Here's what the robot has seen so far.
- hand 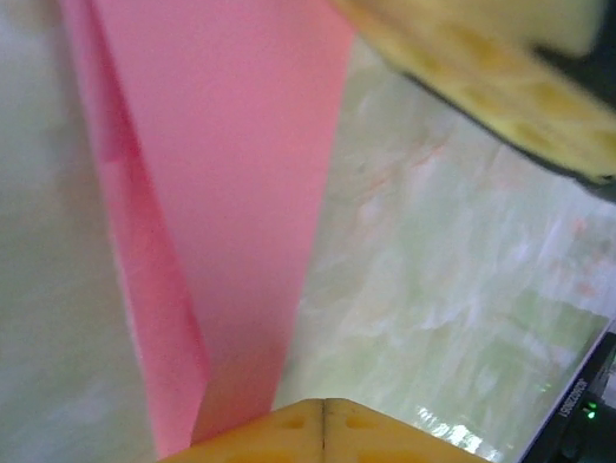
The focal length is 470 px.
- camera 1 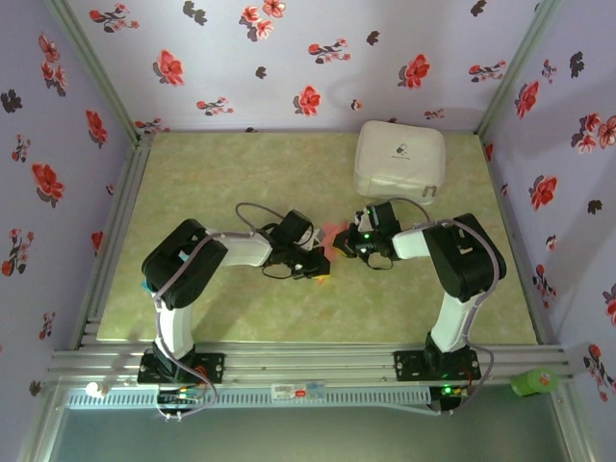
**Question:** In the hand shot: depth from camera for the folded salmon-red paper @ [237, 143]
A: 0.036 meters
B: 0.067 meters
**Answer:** B

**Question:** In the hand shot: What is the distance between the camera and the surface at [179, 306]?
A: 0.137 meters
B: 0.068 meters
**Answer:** B

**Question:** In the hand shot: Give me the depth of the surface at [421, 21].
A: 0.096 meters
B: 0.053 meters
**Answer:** B

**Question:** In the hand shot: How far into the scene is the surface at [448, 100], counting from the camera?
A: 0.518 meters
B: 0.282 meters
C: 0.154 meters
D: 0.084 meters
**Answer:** D

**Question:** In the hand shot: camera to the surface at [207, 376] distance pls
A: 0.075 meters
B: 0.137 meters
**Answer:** A

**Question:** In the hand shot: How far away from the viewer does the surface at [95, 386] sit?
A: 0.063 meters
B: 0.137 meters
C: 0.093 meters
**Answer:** A

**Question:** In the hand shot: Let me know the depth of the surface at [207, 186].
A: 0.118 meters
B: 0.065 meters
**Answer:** B

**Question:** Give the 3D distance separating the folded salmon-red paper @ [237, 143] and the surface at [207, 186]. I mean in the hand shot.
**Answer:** 0.008 meters

